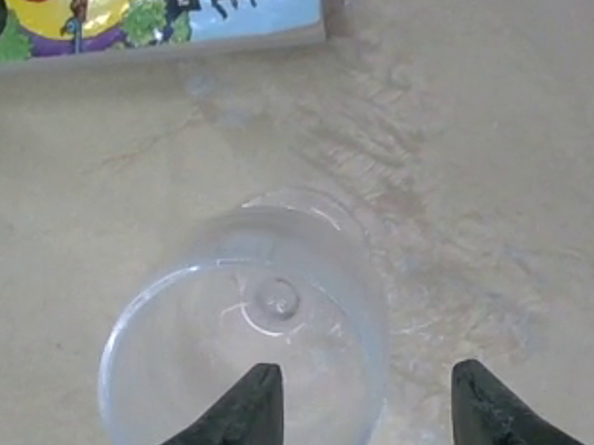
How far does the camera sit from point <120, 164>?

0.332 m

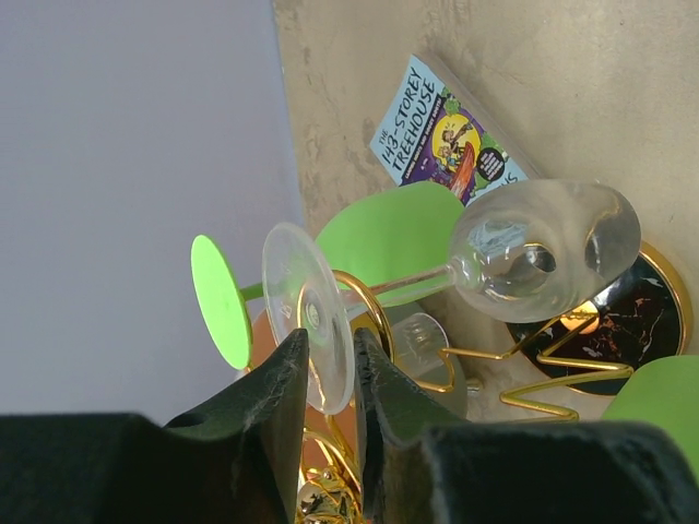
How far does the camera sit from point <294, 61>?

0.627 m

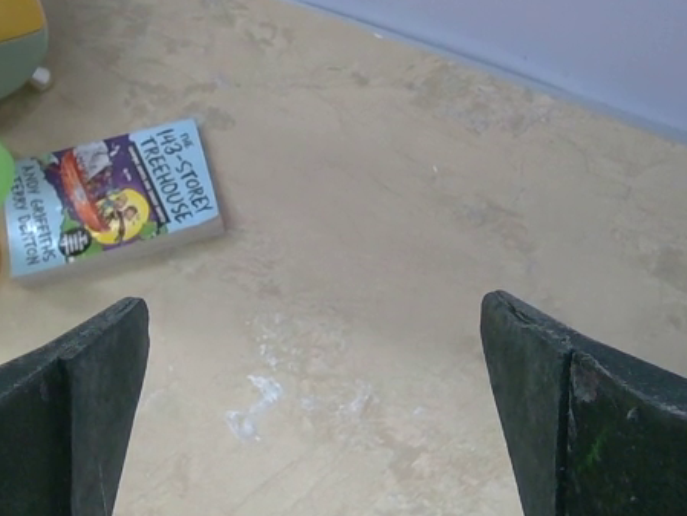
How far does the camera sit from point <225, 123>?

0.636 m

